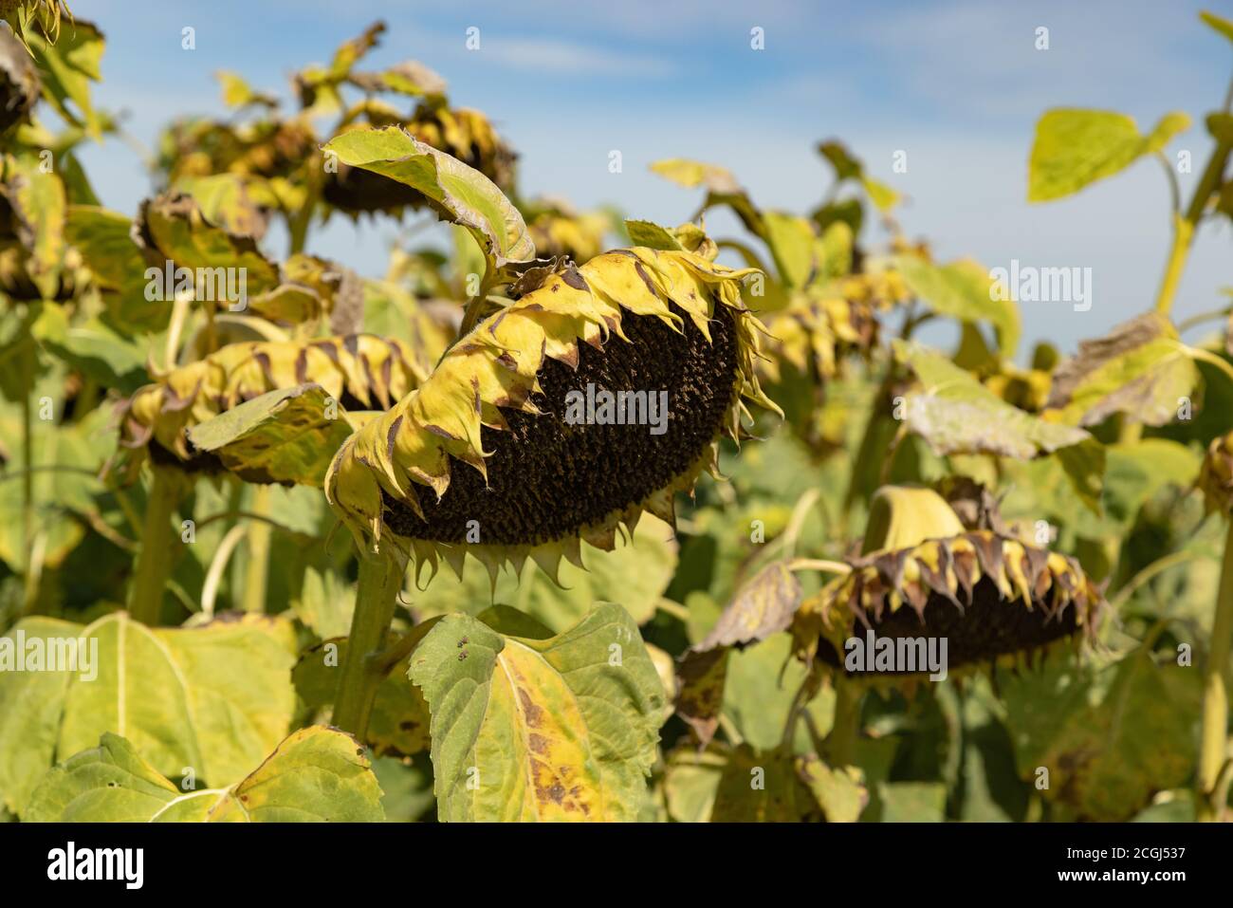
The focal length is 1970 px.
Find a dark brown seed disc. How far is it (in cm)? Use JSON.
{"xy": [587, 455], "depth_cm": 84.7}
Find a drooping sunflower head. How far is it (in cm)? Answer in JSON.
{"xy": [559, 415], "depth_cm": 82.6}
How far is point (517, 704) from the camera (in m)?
0.87
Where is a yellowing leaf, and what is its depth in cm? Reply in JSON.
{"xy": [257, 797], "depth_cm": 87.2}
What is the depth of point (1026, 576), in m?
1.04
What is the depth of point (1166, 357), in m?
1.25
